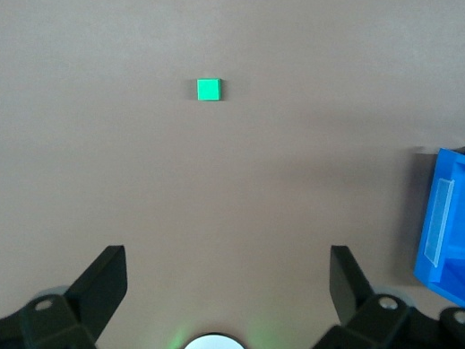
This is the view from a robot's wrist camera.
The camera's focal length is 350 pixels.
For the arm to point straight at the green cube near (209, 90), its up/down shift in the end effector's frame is 0.10 metres up.
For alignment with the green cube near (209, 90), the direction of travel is left.
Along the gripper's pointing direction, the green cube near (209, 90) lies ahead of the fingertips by 0.42 metres.
